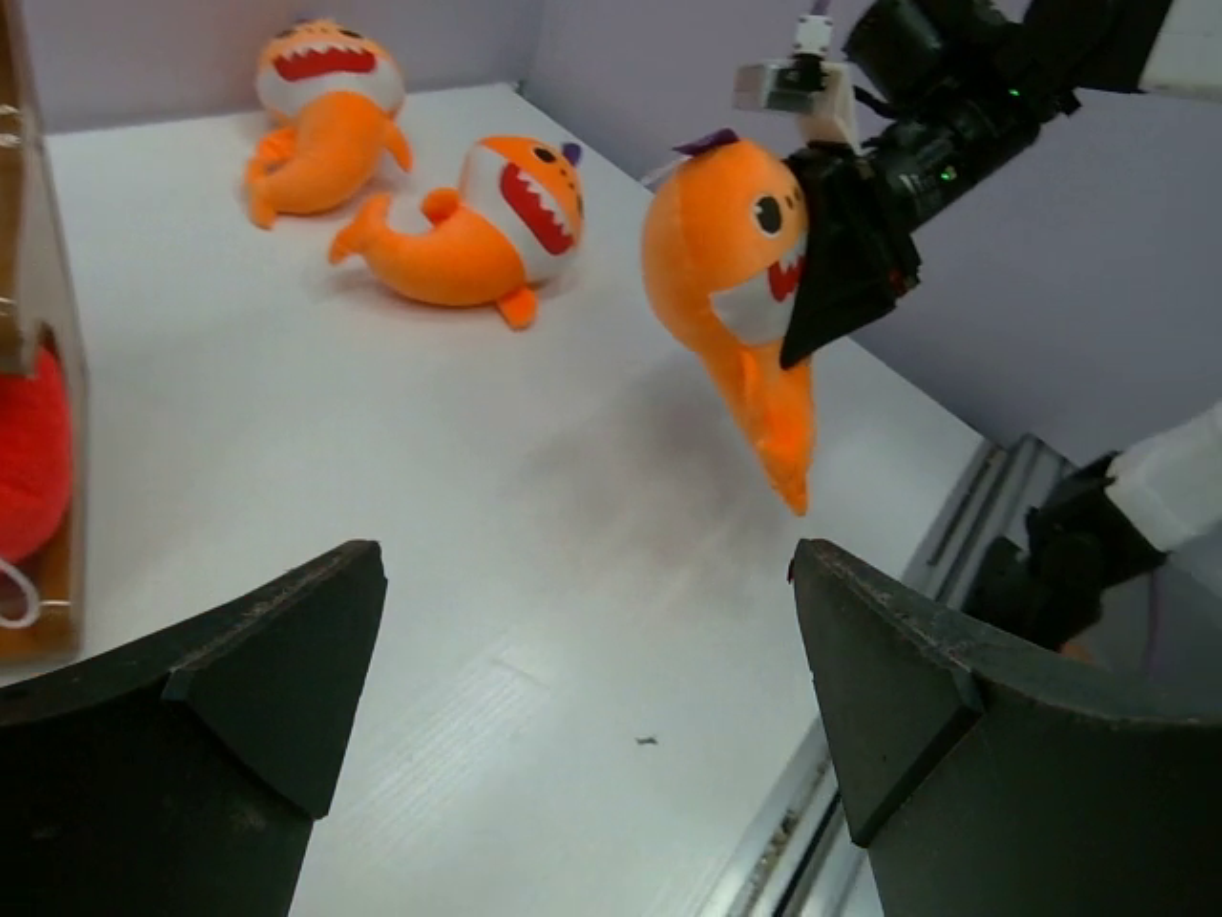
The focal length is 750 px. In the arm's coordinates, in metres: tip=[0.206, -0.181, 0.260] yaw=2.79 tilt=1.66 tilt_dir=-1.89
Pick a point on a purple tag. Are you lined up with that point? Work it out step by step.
Purple tag: pixel (718, 138)
Going straight down, the gripper lands at: (407, 896)
Gap right in the picture ≈ 0.077 m
Gap up in the picture ≈ 0.333 m
Picture right, in the arm's axes = (cos(yaw), sin(yaw)) = (cos(2.79), sin(2.79)) = (-0.939, 0.344)
Picture up, in the arm's axes = (-sin(yaw), cos(yaw)) = (-0.344, -0.939)
Move = gap right × picture right + gap up × picture up = 0.077 × (-0.939, 0.344) + 0.333 × (-0.344, -0.939) = (-0.187, -0.286) m
Target = tip + move = (0.206, -0.181) + (-0.187, -0.286) = (0.019, -0.467) m
Length of the move = √((-0.187)² + (-0.286)²) = 0.342 m
Lined up (within 0.02 m)? 0.342 ≥ 0.02, so no
